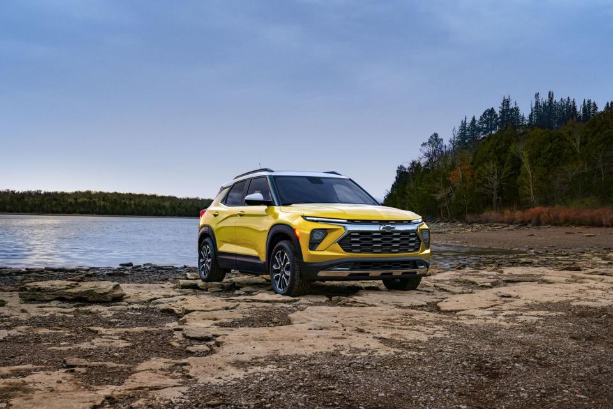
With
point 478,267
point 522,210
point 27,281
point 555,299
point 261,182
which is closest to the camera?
point 555,299

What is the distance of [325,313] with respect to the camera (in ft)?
24.2

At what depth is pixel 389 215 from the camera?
356 inches

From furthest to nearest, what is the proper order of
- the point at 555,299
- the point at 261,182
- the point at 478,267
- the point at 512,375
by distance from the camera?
the point at 478,267 > the point at 261,182 > the point at 555,299 > the point at 512,375

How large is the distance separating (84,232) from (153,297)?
4937cm

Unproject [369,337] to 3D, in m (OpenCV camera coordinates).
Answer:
(0.61, 1.30, 5.90)

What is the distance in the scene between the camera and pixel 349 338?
19.1 ft

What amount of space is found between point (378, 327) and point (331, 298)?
2.38 metres

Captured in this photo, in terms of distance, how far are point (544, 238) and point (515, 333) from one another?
3207 centimetres

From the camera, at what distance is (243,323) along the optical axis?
6.81 m

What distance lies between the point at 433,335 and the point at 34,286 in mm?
6176

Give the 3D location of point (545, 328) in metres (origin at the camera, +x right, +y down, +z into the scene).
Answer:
(2.60, 1.34, 6.56)

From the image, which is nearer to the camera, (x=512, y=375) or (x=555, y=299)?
(x=512, y=375)

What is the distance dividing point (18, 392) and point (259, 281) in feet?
23.9

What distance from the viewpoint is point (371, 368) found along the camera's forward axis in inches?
184

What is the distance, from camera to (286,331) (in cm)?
616

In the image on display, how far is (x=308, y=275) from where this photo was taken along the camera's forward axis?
28.4ft

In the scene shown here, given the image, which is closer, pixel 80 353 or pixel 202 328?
pixel 80 353

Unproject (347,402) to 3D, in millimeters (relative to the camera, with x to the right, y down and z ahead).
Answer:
(261, 1260, 3832)

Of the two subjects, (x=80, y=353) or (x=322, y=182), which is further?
(x=322, y=182)

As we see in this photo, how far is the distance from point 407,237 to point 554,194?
62.8 meters

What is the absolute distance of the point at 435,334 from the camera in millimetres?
6070

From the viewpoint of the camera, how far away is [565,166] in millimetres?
68188
